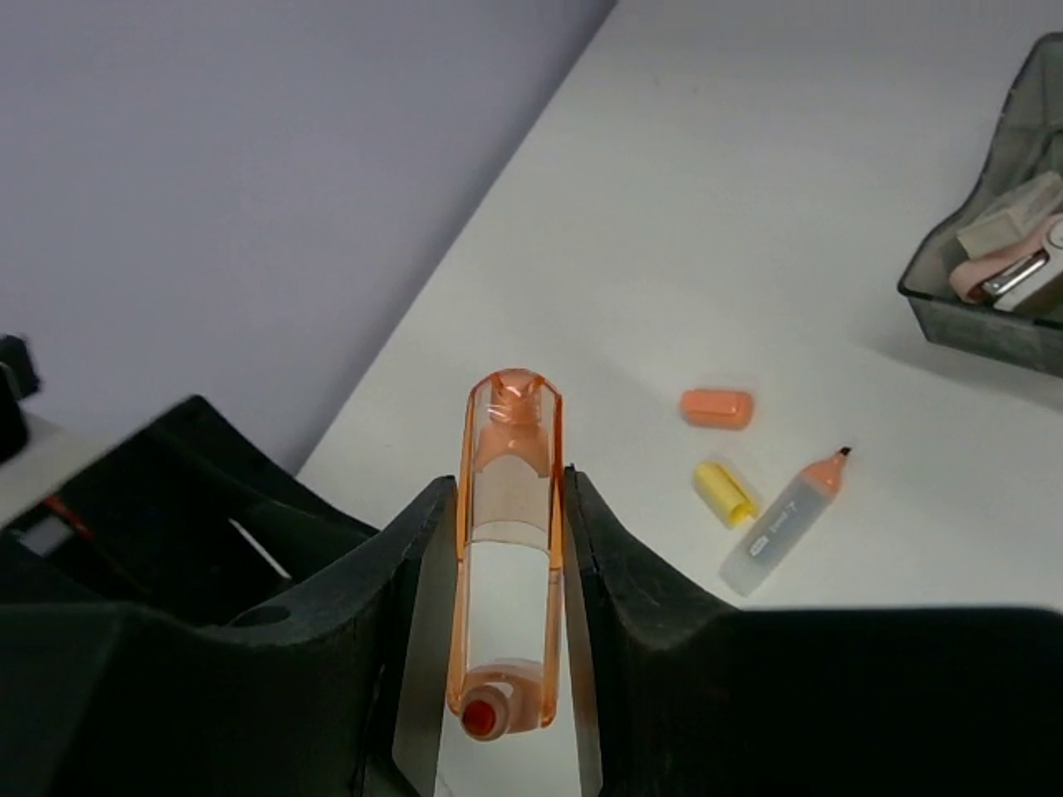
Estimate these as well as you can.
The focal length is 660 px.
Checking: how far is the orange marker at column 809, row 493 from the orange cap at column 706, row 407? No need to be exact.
Approximately 3 inches.
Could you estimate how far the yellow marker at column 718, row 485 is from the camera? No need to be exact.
16 inches from the camera.
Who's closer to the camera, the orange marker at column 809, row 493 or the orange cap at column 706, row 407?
The orange marker, by the look of it.
